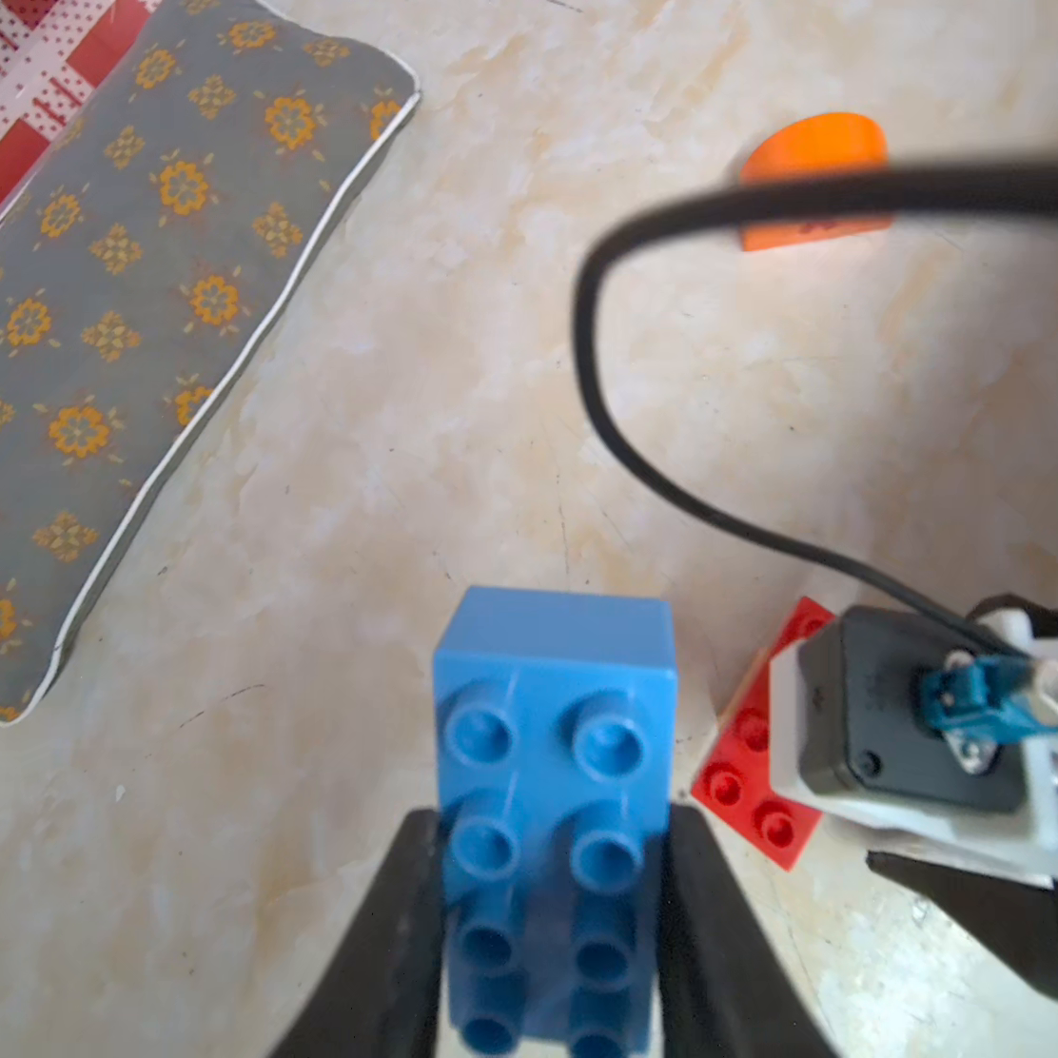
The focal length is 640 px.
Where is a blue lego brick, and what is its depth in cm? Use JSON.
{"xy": [554, 671], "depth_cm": 7.9}
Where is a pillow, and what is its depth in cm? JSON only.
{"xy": [116, 303], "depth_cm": 30.9}
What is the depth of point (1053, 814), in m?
0.11
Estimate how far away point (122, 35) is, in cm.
46.4
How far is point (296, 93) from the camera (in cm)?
32.3
